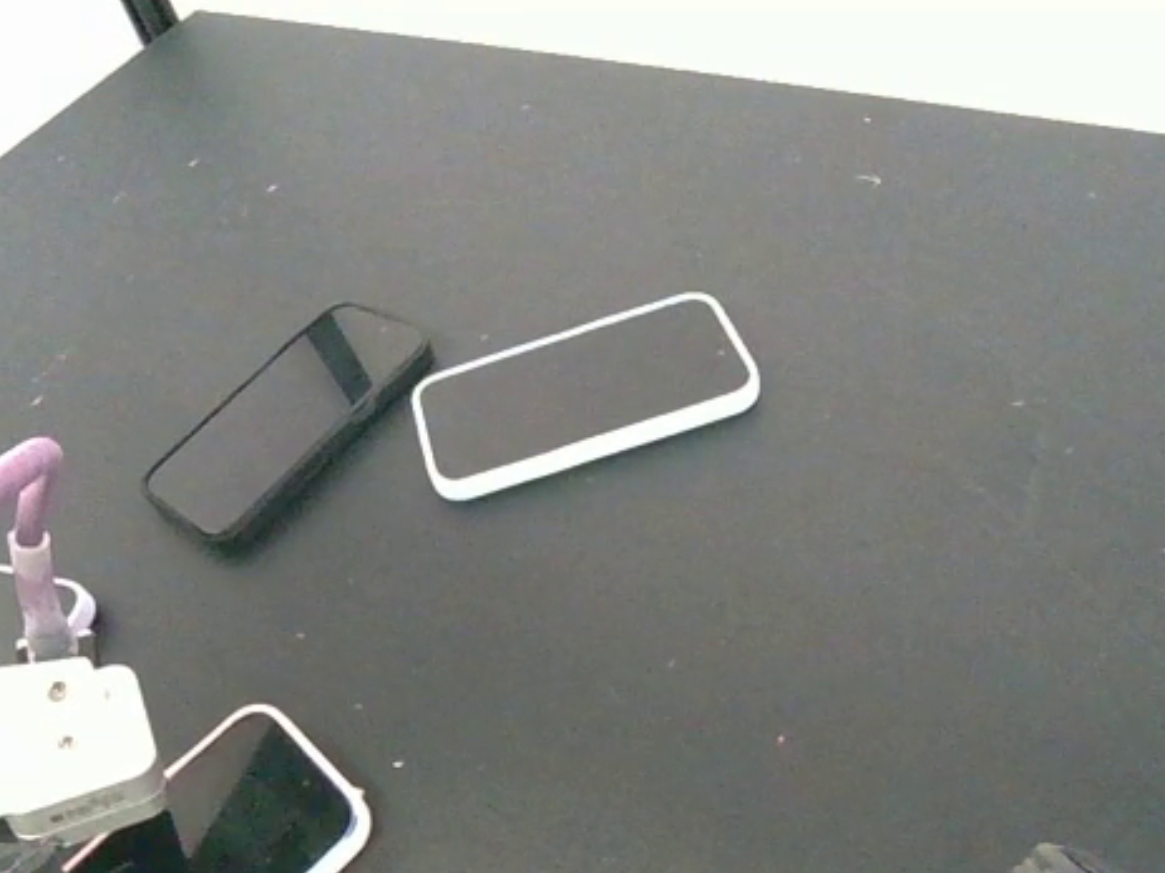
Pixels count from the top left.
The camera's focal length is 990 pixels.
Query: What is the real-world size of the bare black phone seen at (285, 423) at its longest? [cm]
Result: 15.0 cm
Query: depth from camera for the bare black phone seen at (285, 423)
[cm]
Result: 47.6 cm
